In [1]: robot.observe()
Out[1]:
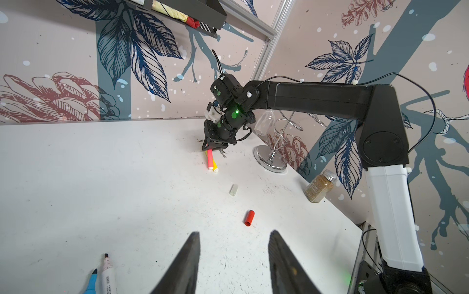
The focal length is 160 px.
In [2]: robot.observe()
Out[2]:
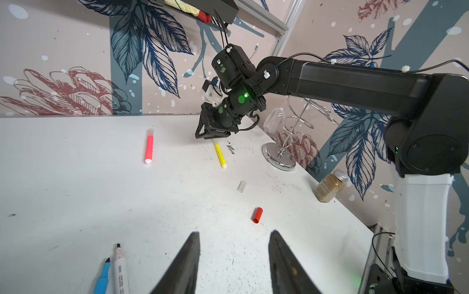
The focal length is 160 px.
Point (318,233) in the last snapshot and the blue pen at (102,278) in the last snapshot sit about 49.5 cm from each other.
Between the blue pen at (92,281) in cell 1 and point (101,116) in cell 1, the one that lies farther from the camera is point (101,116) in cell 1.
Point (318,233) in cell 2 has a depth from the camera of 47.0 cm.
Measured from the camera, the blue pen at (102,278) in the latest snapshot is 23.2 cm away.
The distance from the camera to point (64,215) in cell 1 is 28.8 cm.
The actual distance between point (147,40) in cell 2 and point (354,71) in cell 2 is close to 53.9 cm.
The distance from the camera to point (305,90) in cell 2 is 28.0 cm.
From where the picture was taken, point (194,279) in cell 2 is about 8.6 cm away.
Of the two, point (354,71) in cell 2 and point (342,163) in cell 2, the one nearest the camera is point (354,71) in cell 2.
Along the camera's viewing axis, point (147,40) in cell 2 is 49.5 cm out.
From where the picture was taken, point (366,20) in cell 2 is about 55.2 cm away.
